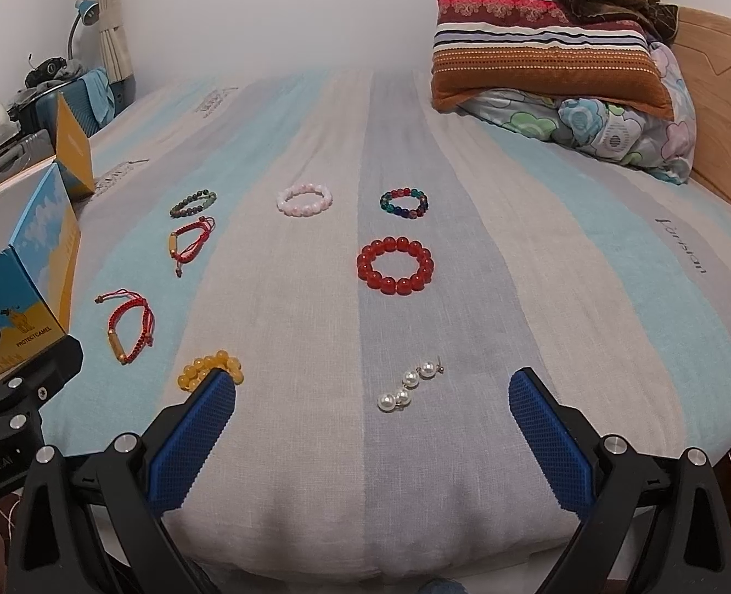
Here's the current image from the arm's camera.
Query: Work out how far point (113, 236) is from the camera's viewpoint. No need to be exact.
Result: 356 mm
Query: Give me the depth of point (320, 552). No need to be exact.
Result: 151 mm
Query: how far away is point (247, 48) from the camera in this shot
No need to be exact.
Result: 984 mm
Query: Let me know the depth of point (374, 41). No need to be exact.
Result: 987 mm
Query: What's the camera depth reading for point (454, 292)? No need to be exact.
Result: 296 mm
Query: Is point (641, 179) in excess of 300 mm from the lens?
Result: yep
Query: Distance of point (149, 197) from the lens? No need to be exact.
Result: 439 mm
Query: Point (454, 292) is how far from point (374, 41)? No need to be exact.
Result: 1161 mm
